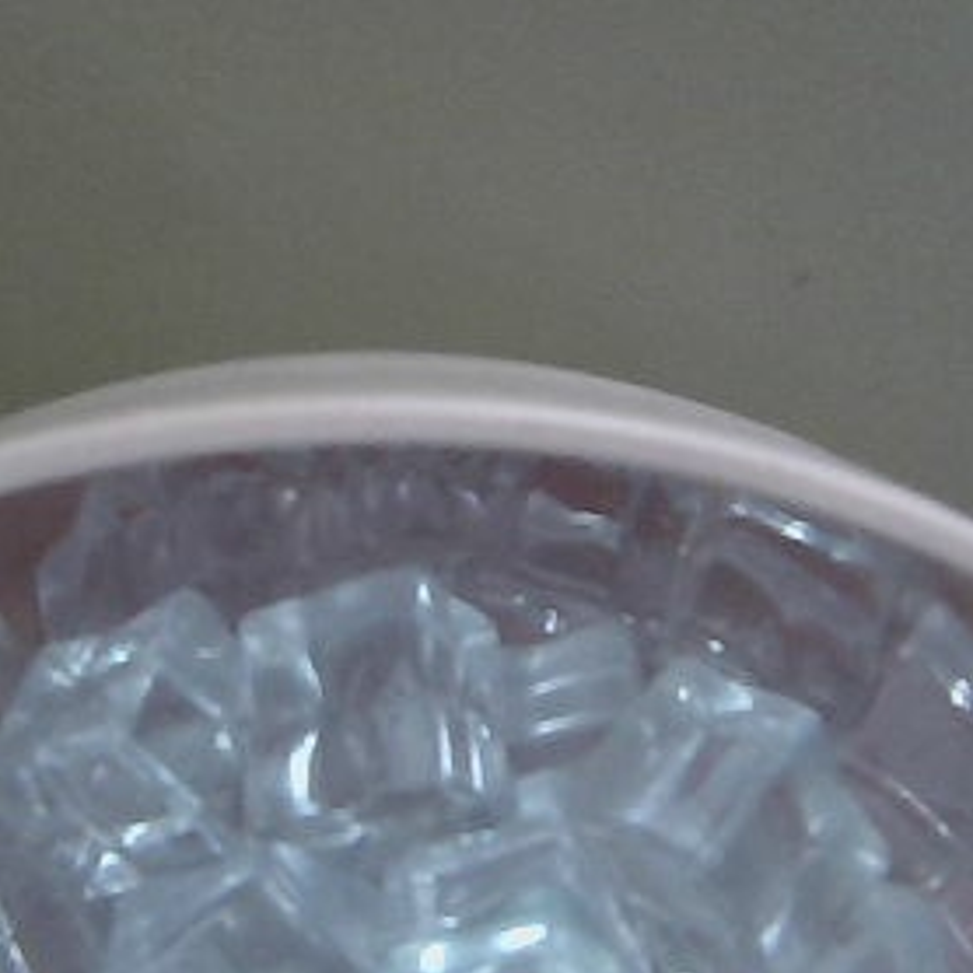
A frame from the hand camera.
Does a 1 centimetre opening suffice to grasp the ice at <376, 750> across its width? Return a boolean.
False
Give me the range from the camera to the ice at <376, 750>. Answer in cm. Round it. Digits only.
17
